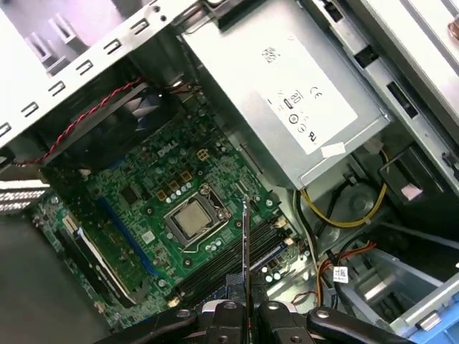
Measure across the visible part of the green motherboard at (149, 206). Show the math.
True span ≈ 24.1 cm
Endpoints: (68, 264), (234, 147)
Apparent span = √((234 − 68)² + (264 − 147)²) = 203 px
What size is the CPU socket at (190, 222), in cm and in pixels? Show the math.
True span ≈ 6.5 cm
Endpoints: (175, 235), (219, 200)
Apparent span = √((219 − 175)² + (235 − 200)²) = 56 px
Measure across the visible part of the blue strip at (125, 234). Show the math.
True span ≈ 11.1 cm
Endpoints: (99, 198), (155, 275)
Apparent span = √((155 − 99)² + (275 − 198)²) = 95 px
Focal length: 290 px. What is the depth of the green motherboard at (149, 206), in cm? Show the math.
Distance from the camera = focal length × true span / apparent span = 290 × 24.1 / 203 = 34.4 cm
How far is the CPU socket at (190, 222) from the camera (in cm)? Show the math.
Distance from the camera = focal length × true span / apparent span = 290 × 6.5 / 56 = 33.7 cm
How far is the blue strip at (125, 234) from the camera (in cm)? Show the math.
Distance from the camera = focal length × true span / apparent span = 290 × 11.1 / 95 = 33.9 cm
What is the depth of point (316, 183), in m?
0.340
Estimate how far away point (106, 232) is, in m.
0.293
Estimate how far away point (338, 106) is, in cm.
19.0
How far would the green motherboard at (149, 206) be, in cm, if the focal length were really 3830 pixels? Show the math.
Distance from the camera = focal length × true span / apparent span = 3830 × 24.1 / 203 = 454.7 cm
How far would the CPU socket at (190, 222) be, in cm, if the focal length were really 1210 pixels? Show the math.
Distance from the camera = focal length × true span / apparent span = 1210 × 6.5 / 56 = 140.4 cm
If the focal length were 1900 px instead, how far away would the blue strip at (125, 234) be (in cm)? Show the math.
Distance from the camera = focal length × true span / apparent span = 1900 × 11.1 / 95 = 222.0 cm
